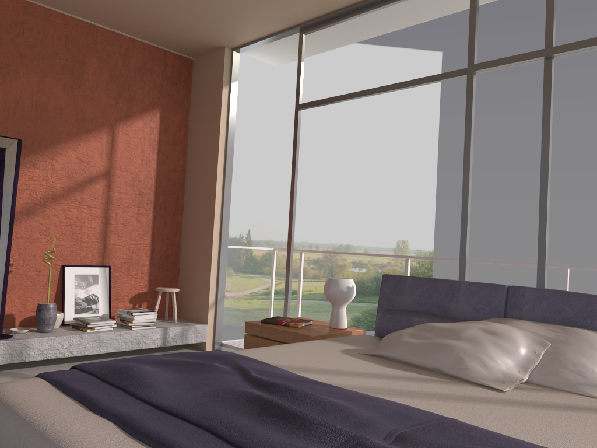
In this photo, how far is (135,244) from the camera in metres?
5.32

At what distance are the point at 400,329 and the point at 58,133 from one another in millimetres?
3600

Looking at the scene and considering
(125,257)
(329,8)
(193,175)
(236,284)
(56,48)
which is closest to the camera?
(329,8)

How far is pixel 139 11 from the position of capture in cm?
470

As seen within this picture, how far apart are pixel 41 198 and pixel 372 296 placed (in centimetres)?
1916

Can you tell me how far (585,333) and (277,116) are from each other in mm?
20966

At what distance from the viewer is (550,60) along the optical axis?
323 cm

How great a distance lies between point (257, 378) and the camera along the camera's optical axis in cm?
186

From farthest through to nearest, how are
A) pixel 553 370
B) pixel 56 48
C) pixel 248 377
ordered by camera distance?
pixel 56 48
pixel 553 370
pixel 248 377

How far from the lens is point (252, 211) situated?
22263 mm

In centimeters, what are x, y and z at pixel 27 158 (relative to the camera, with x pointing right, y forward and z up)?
(-240, 457, 58)

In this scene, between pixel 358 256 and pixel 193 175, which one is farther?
pixel 358 256

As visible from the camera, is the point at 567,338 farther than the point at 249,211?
No

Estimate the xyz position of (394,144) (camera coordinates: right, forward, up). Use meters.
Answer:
(4.28, 23.06, 3.52)

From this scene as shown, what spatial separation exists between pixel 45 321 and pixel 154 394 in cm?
309

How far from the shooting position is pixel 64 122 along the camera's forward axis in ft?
15.7

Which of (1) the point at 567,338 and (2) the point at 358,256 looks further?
(2) the point at 358,256

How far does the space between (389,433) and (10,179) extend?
3.81 m

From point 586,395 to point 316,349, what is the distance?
1.25m

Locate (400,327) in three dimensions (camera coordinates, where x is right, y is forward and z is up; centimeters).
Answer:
(60, 305, -61)

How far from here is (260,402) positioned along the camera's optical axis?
1.58m

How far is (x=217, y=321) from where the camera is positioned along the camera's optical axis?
5.32m

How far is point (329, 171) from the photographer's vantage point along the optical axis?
2270cm
